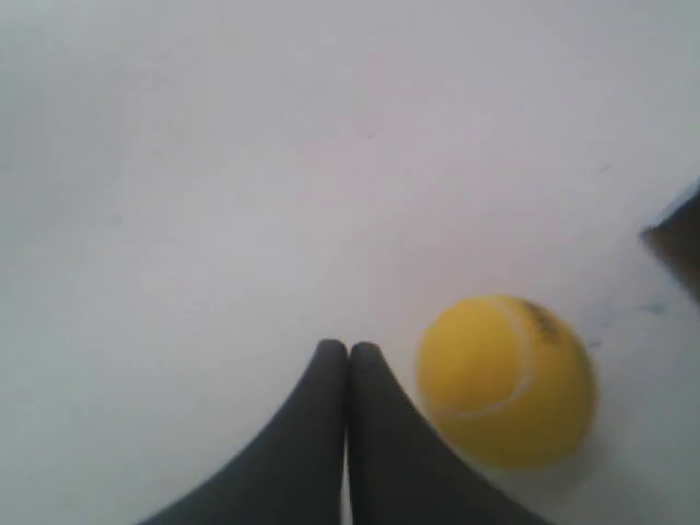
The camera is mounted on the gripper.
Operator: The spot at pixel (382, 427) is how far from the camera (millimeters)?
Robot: 82
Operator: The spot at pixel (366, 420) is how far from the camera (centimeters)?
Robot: 8.5
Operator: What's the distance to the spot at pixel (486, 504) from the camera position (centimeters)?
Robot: 6.3
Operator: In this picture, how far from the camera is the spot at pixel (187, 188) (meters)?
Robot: 0.243
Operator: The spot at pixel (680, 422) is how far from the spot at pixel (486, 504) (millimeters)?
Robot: 195
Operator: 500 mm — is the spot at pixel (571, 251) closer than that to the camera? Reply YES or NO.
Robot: YES
